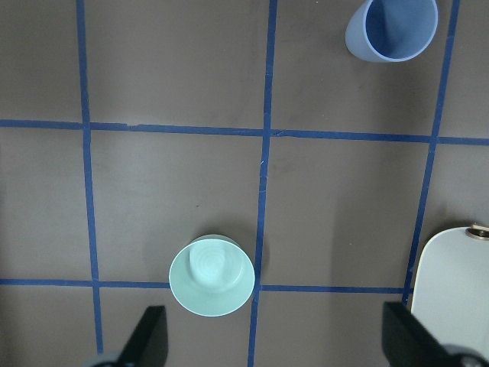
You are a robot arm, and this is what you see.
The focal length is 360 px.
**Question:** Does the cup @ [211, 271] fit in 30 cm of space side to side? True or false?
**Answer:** True.

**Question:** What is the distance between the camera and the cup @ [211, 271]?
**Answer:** It's roughly 53.5 cm from the lens.

